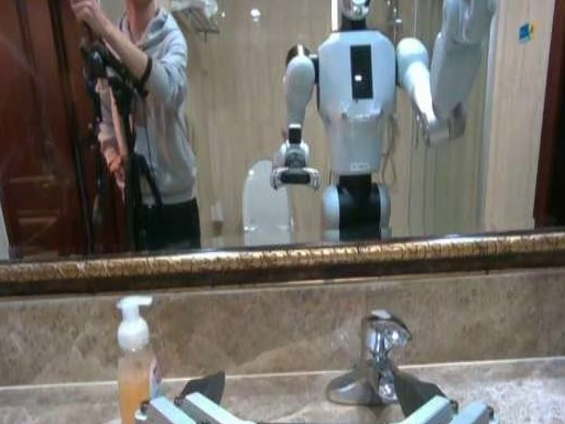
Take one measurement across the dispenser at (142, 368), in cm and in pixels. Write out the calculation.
True span ≈ 4.2 cm
Edges: (118, 370), (156, 368)
Span in pixels = √((156 − 118)² + (370 − 368)²) = 38 px
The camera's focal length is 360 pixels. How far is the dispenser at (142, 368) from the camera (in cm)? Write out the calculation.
Distance = focal length × true span / span in pixels = 360 × 4.2 / 38 = 39.8 cm
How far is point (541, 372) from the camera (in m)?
0.492
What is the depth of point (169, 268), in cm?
48.5
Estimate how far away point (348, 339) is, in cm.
51.2
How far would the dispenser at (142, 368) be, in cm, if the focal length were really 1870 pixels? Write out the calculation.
Distance = focal length × true span / span in pixels = 1870 × 4.2 / 38 = 206.7 cm
